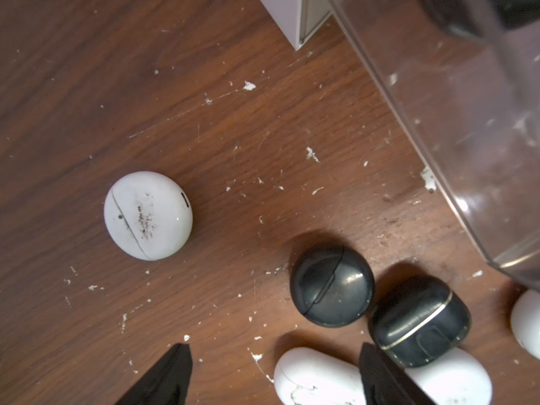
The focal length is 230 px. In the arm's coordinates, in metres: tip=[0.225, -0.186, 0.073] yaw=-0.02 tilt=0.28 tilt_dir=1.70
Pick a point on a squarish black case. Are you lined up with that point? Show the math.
Squarish black case: pixel (420, 320)
Where the gripper would land: (275, 279)
Offset right in the image ≈ 0.083 m
Offset up in the image ≈ -0.011 m
Image right, in the arm's axes = (cos(yaw), sin(yaw)) = (cos(-0.02), sin(-0.02)) = (1.000, -0.020)
Image up, in the arm's axes = (-sin(yaw), cos(yaw)) = (0.020, 1.000)
Move = offset right × image right + offset up × image up = 0.083 × (1.000, -0.020) + (-0.011) × (0.020, 1.000) = (0.083, -0.013) m
Goal = tip + move = (0.225, -0.186) + (0.083, -0.013) = (0.308, -0.199) m
Length of the move = √(0.083² + (-0.013)²) = 0.084 m
Lined up (within 0.02 m)? 0.084 ≥ 0.02, so no
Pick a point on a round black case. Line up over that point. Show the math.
Round black case: pixel (332, 285)
Where the gripper would land: (275, 279)
Offset right in the image ≈ 0.033 m
Offset up in the image ≈ 0.008 m (measured parallel to the ground, though from here the point appears below the landing spot)
Image right, in the arm's axes = (cos(yaw), sin(yaw)) = (cos(-0.02), sin(-0.02)) = (1.000, -0.020)
Image up, in the arm's axes = (-sin(yaw), cos(yaw)) = (0.020, 1.000)
Move = offset right × image right + offset up × image up = 0.033 × (1.000, -0.020) + 0.008 × (0.020, 1.000) = (0.033, 0.007) m
Goal = tip + move = (0.225, -0.186) + (0.033, 0.007) = (0.258, -0.179) m
Length of the move = √(0.033² + 0.007²) = 0.034 m
Lined up before moving (within 0.02 m)? 0.034 ≥ 0.02, so no
